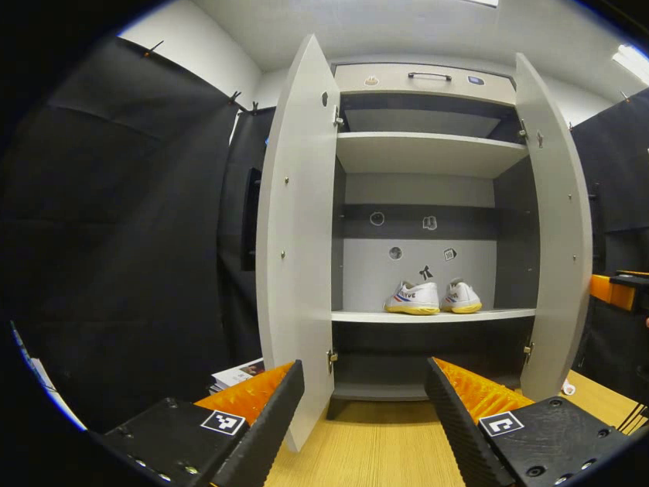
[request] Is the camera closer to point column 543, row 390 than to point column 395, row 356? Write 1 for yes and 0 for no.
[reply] 1
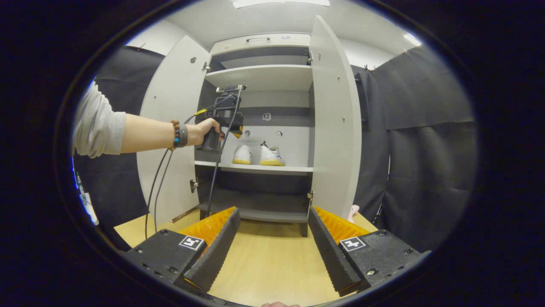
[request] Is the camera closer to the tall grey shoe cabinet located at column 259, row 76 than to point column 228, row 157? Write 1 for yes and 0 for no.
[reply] 1
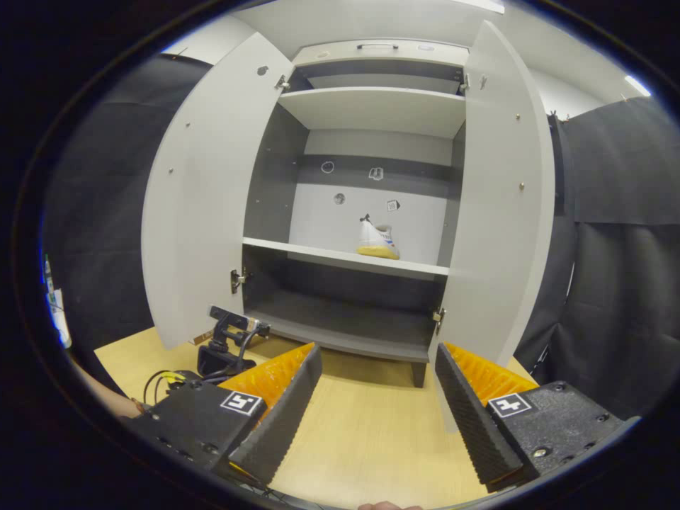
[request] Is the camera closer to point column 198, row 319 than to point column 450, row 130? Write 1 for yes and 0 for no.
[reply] 1
